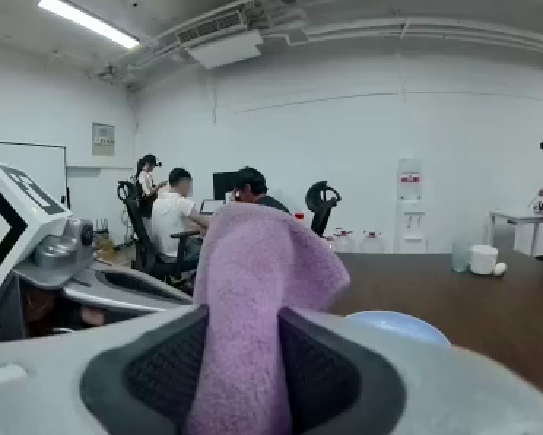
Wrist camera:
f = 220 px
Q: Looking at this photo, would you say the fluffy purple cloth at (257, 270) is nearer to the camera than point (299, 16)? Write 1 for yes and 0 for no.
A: 1
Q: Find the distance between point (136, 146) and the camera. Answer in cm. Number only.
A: 367.1
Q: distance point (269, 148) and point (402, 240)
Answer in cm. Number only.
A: 215.4
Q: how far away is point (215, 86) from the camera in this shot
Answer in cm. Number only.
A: 315.8
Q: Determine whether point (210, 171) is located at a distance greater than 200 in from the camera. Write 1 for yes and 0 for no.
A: 0
